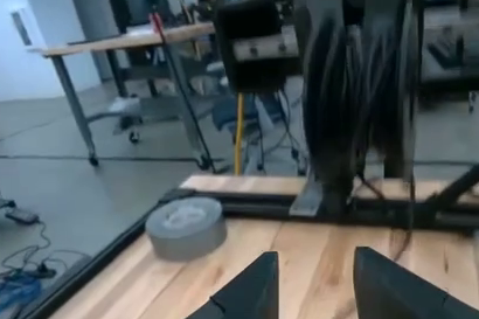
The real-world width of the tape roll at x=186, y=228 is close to 13.1 cm.
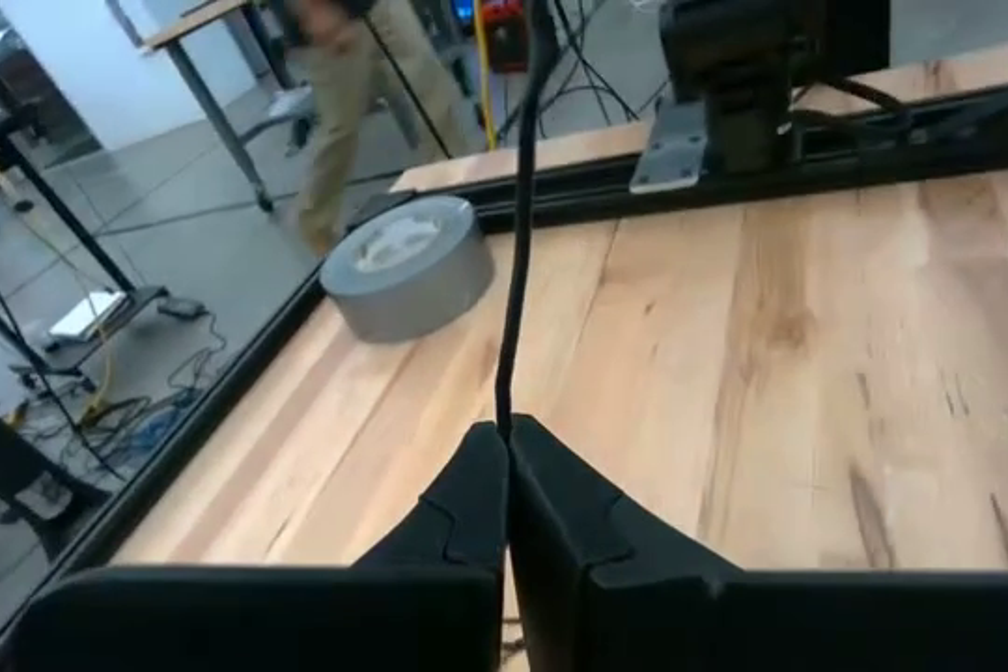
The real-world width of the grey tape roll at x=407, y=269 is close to 12.4 cm.
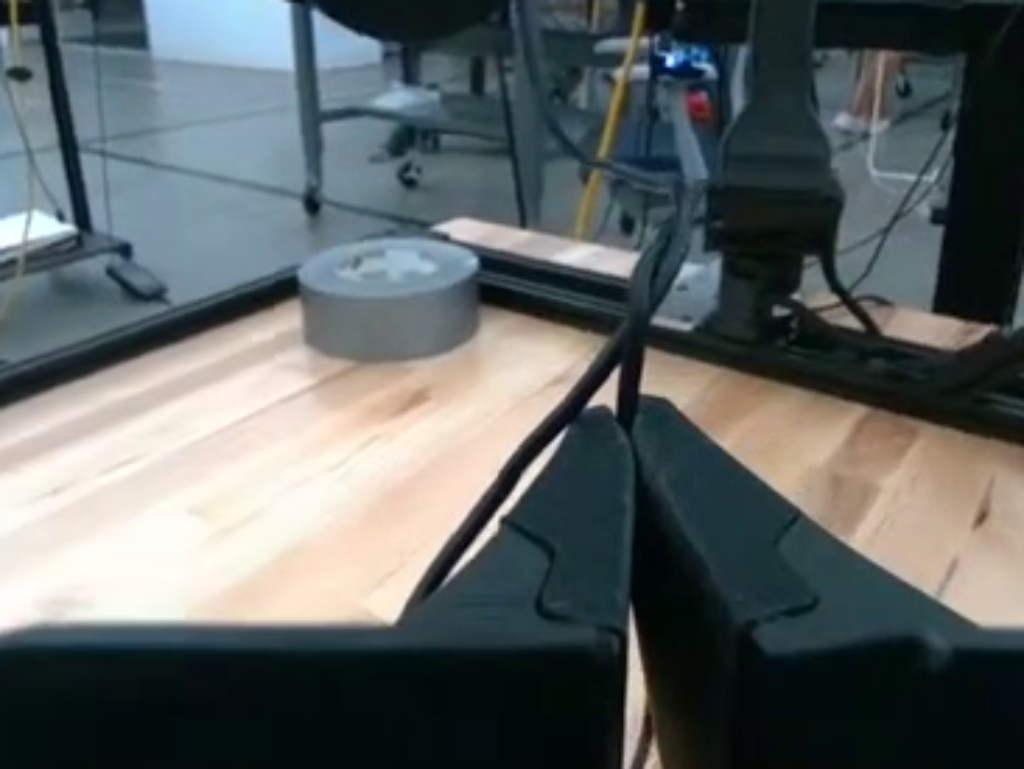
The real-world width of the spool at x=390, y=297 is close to 12.5 cm.
